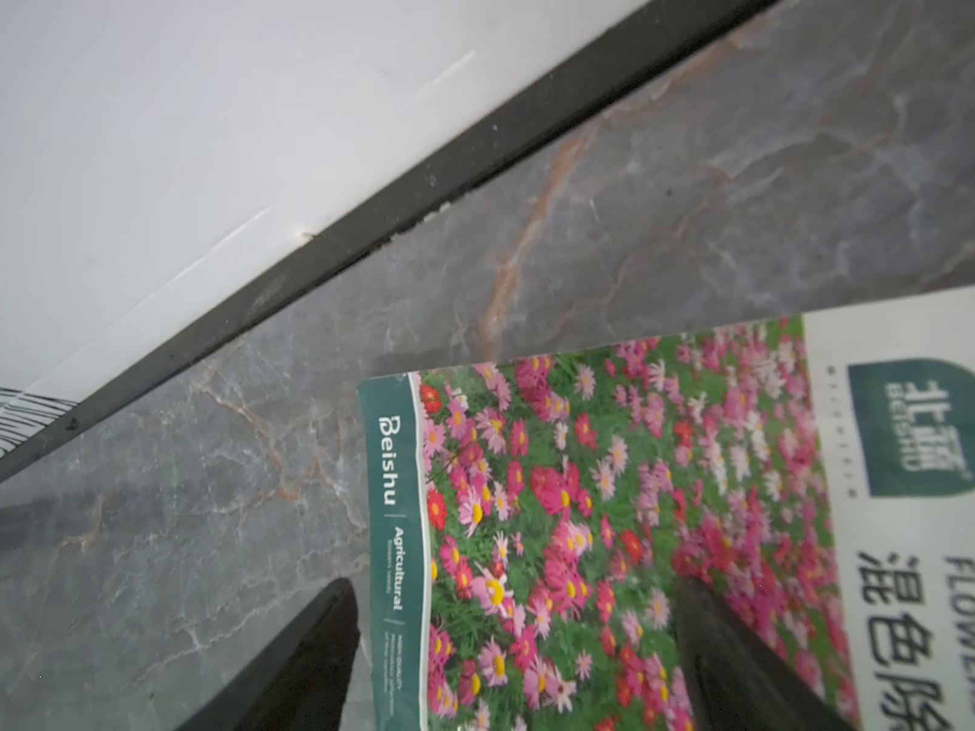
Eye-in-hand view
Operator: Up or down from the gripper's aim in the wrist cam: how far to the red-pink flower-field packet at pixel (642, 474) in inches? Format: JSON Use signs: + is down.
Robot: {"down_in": -0.7}
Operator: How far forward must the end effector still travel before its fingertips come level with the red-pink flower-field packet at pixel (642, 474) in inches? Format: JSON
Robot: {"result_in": 0.7}
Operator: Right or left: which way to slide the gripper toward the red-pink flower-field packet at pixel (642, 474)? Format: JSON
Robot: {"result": "right"}
